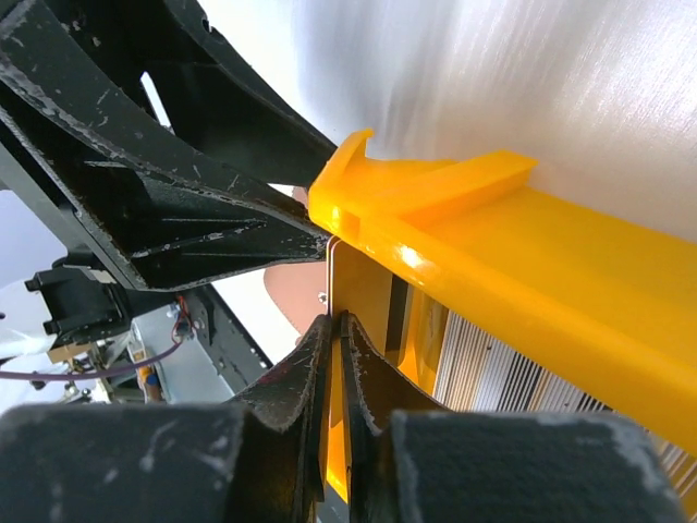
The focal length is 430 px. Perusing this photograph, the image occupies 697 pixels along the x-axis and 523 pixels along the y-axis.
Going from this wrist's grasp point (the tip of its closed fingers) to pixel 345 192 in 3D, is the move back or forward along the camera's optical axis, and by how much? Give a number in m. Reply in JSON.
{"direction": "back", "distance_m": 0.039}

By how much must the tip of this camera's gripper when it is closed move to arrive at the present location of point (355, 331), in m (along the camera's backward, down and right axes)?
(0.026, -0.001, 0.006)

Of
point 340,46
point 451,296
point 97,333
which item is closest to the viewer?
point 451,296

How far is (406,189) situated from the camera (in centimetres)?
11.3

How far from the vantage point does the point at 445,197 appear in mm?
110

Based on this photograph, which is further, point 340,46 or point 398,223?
point 340,46

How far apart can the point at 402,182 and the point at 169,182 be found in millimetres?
68

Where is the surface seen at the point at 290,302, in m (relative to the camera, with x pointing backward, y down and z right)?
(-0.279, 0.024, -0.038)

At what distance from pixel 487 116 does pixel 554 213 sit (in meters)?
0.045

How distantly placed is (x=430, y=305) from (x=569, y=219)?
7.7cm

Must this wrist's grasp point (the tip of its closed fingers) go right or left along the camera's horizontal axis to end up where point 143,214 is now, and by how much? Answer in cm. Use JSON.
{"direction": "left", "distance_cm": 7.0}

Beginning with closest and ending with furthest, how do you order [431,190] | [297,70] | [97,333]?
[431,190], [297,70], [97,333]

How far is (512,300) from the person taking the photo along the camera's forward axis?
7.4 cm

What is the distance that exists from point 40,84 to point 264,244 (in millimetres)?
86

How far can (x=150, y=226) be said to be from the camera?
153mm

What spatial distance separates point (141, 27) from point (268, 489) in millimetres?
157

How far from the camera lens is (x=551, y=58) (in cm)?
12.7

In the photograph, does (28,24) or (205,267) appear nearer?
(28,24)

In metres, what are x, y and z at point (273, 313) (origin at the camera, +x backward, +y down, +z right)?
(-0.350, 0.039, -0.061)

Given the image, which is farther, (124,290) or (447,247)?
(124,290)

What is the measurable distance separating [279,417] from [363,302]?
9.0 centimetres

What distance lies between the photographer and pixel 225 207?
14.9cm

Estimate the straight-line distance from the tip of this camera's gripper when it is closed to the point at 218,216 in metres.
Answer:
0.057

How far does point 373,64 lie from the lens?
0.594 feet

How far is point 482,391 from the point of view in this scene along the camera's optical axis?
0.184 metres

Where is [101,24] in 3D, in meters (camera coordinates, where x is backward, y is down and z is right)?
(-0.132, -0.075, -0.077)

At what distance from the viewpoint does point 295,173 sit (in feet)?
0.618
